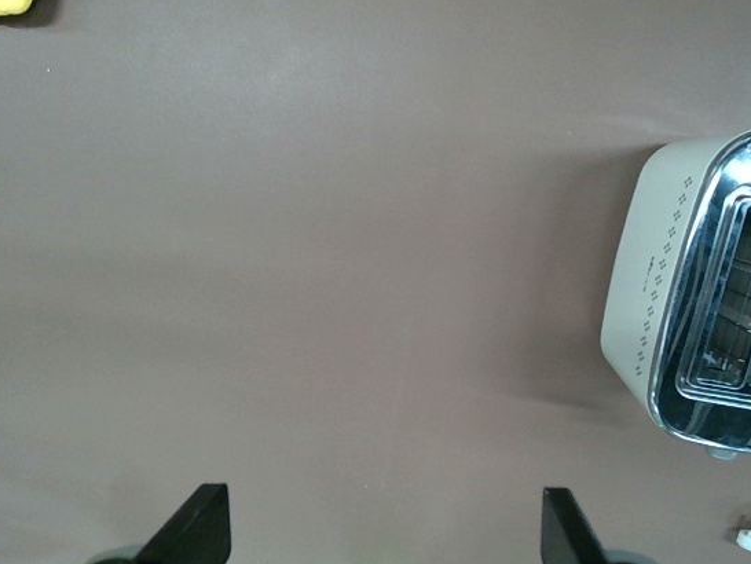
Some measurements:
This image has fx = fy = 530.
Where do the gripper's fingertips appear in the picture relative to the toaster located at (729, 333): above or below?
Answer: In the picture, the gripper's fingertips are below the toaster located at (729, 333).
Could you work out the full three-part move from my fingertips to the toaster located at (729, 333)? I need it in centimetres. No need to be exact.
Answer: Shift 26 centimeters right, 1 centimeter up and 26 centimeters forward.
